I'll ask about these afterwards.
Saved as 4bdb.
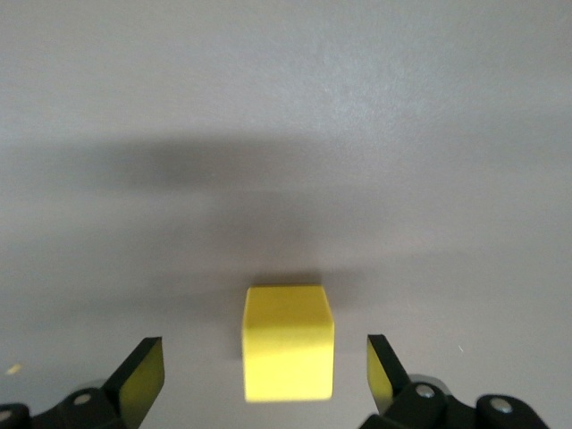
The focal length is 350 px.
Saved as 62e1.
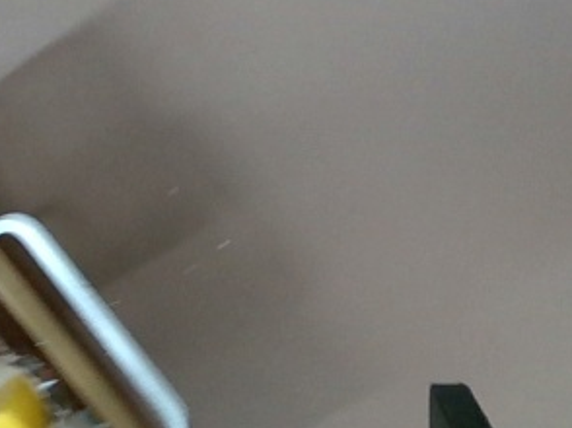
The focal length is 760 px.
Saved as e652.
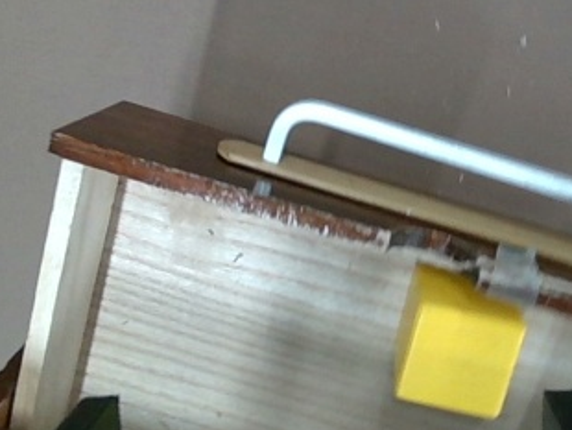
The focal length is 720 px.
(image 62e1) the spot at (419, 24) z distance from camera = 0.508 m.
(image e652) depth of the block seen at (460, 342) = 0.315 m.
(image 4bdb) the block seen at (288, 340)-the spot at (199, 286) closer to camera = The block seen at (288, 340).
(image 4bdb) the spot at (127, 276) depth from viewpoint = 0.221 m.
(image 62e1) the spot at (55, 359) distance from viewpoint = 0.416 m.
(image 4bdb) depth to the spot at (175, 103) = 0.196 m.
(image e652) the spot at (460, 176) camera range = 0.457 m.
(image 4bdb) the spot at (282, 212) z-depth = 0.215 m.
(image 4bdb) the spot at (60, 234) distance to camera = 0.212 m.
